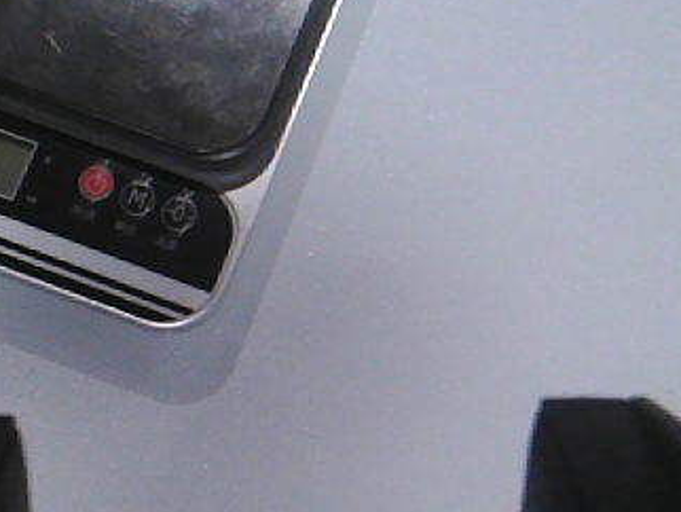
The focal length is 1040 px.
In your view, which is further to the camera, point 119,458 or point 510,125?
point 510,125

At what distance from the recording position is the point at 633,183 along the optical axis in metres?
0.37

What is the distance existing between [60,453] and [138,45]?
0.443ft

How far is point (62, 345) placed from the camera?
0.34m

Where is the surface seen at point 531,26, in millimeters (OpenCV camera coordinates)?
(70, -84, 385)

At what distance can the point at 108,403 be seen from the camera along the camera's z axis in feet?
1.12

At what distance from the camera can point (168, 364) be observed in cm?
34.5

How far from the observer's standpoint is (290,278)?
355 millimetres

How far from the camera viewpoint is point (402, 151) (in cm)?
36.9

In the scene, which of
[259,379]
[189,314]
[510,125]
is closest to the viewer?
[189,314]

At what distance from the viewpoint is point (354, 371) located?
350mm

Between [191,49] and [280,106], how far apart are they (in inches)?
1.36

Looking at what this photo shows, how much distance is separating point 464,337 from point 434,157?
0.210 ft

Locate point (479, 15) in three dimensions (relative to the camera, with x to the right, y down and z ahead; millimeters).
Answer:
(51, -88, 385)

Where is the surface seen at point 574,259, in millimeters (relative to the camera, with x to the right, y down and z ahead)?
(79, 1, 365)

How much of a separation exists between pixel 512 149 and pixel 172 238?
126 mm

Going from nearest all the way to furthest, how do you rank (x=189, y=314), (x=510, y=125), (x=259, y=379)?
(x=189, y=314)
(x=259, y=379)
(x=510, y=125)

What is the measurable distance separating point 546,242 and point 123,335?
148 millimetres

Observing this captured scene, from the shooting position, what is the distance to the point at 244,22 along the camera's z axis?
0.34 meters

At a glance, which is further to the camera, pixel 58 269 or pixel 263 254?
pixel 263 254

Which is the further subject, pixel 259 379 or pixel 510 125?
pixel 510 125

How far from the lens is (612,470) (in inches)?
4.02
